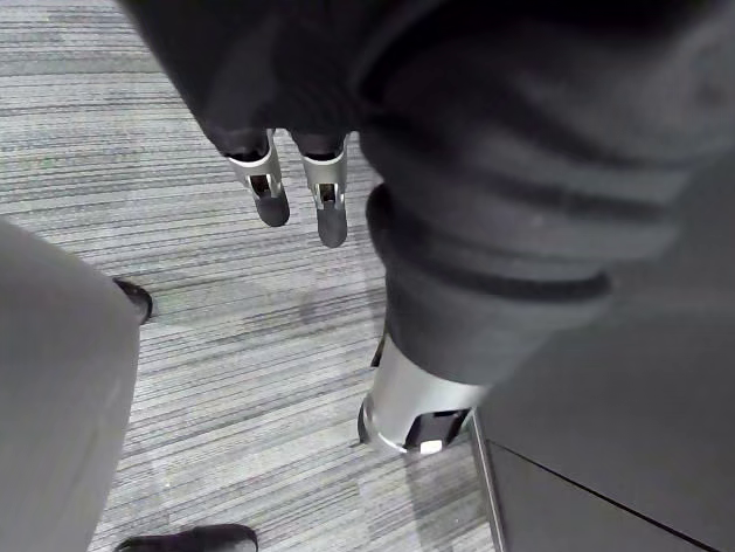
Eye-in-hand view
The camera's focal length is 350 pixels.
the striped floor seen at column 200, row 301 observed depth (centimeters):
54.7
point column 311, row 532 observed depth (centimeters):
59.0
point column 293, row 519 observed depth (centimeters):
58.2
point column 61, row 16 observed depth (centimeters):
53.1
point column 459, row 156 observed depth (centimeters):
5.2
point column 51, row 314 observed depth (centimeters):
16.1
